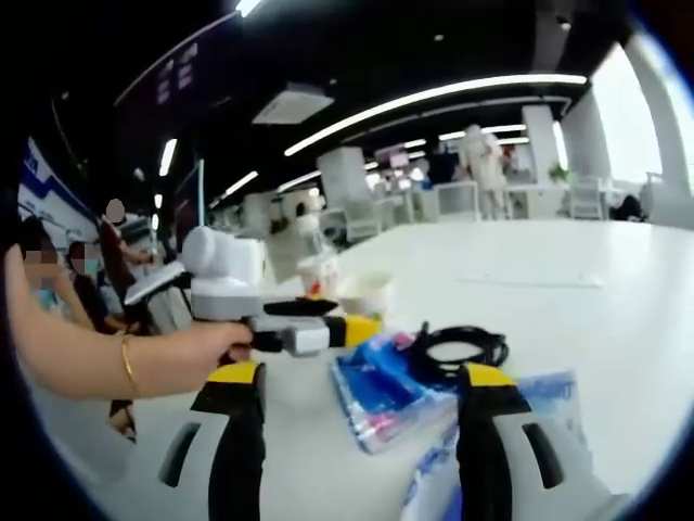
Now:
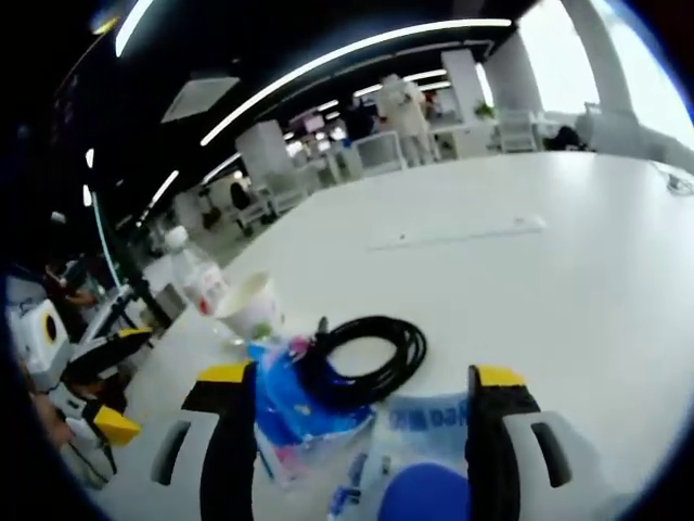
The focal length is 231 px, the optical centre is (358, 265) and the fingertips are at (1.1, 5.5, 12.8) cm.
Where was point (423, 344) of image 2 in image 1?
[505, 351]
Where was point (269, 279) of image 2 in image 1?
[391, 280]
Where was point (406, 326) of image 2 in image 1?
[494, 337]
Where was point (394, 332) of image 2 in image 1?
[483, 340]
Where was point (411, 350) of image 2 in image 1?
[497, 351]
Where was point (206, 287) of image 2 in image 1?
[325, 272]
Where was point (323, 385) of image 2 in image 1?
[424, 369]
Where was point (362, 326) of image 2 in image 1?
[457, 332]
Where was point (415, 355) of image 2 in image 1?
[502, 354]
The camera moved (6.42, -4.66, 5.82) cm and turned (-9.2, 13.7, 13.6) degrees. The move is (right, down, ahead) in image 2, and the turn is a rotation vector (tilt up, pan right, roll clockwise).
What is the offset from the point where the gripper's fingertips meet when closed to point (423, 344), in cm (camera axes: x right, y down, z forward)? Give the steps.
In image 1: (505, 351)
Lens distortion: significant, but it mostly cancels in the depth
With the camera's turn undone = (505, 351) rotated by (9.2, -13.7, -13.6) degrees = (443, 279)
Shift in y = 279 - 344 = -65 px
Pixels from centre = 279 - 265 = 14 px
Depth = (focal length · move down - pixels from centre · move ahead) / shift = (231 · (-4.66) - 14 · 5.82) / (-65) = (-1076.46 - 81.48) / (-65) = -1157.94 / (-65) = 17.8 cm
Right of the camera ≈ 5.4 cm
Down from the camera ≈ 6.6 cm
From the fingertips = (right, down, depth) - fingertips = (5.4, 6.6, 17.8) - (1.1, 5.5, 12.8) = (4.3, 1.1, 5.0) cm
Would the fingertips close on that exact spot? no
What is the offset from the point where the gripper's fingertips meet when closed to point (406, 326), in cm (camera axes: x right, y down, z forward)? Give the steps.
In image 1: (494, 337)
Lens distortion: significant, but it mostly cancels in the depth
With the camera's turn undone = (494, 337) rotated by (9.2, -13.7, -13.6) degrees = (433, 270)
Shift in y = 270 - 326 = -56 px
Pixels from centre = 270 - 265 = 5 px
Depth = (focal length · move down - pixels from centre · move ahead) / shift = (231 · (-4.66) - 5 · 5.82) / (-56) = (-1076.46 - 29.1) / (-56) = -1105.56 / (-56) = 19.7 cm
Right of the camera ≈ 4.3 cm
Down from the camera ≈ 5.4 cm
From the fingertips = (right, down, depth) - fingertips = (4.3, 5.4, 19.7) - (1.1, 5.5, 12.8) = (3.2, -0.1, 6.9) cm
Would the fingertips close on that exact spot? no
